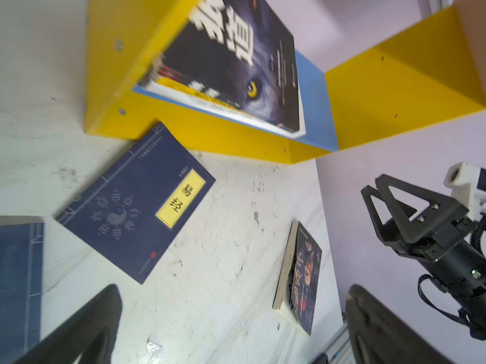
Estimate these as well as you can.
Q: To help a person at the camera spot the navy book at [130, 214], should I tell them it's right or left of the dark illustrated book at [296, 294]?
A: left
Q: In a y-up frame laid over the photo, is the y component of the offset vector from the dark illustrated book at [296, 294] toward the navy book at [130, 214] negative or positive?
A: positive
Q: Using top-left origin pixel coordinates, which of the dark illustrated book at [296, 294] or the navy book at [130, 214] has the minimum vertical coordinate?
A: the navy book
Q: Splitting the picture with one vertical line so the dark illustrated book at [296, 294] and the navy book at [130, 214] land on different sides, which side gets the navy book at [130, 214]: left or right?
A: left
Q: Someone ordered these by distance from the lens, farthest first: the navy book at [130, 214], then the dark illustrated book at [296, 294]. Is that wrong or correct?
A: wrong
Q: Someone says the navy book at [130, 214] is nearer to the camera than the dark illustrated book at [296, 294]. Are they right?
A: yes
